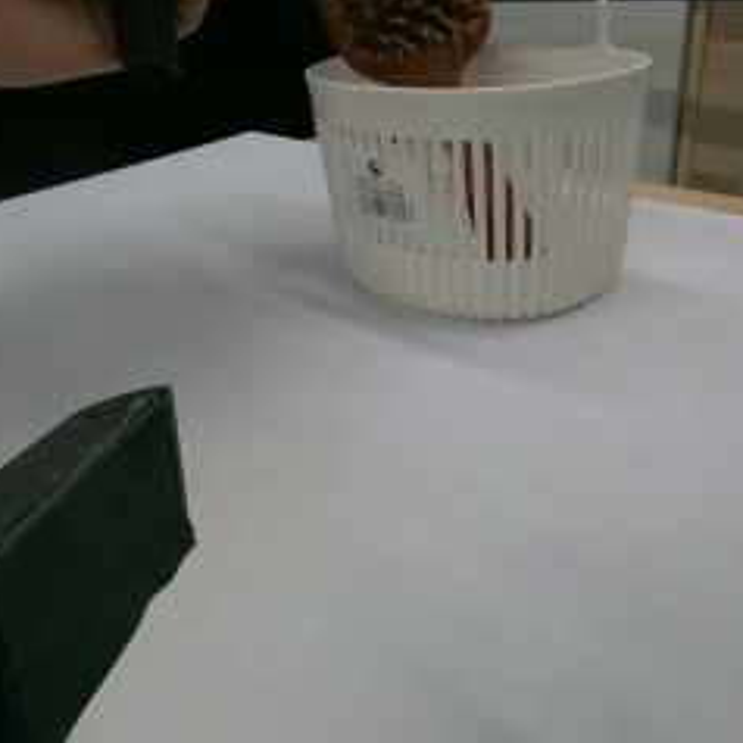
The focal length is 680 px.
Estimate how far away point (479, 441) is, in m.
0.237
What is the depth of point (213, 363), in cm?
29.3
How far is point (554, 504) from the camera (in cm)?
20.8
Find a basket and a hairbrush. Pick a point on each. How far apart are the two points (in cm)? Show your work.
Basket: at (488, 207), depth ≈ 27.8 cm
Hairbrush: at (404, 32), depth ≈ 30.4 cm
Offset across the image ≈ 9.2 cm
Depth offset = 30.4 - 27.8 = 2.6 cm
Straight-line distance = √(offset across the image² + depth offset²) = √(9.2² + 2.6²) = 9.6 cm
